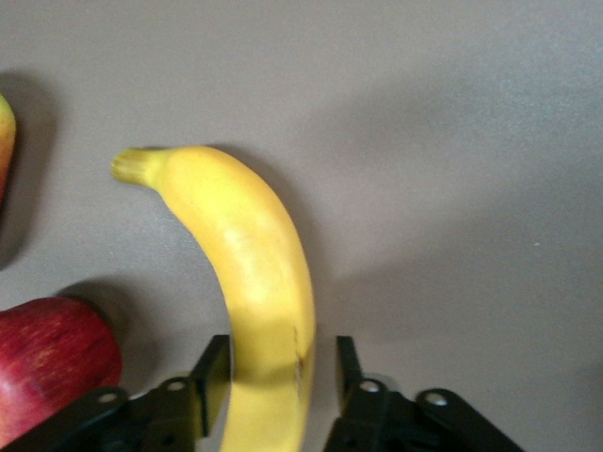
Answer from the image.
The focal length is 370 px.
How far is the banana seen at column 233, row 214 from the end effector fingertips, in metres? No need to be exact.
~0.07 m.
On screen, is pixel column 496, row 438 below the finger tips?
Yes.
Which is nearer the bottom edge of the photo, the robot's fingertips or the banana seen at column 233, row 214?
The robot's fingertips.
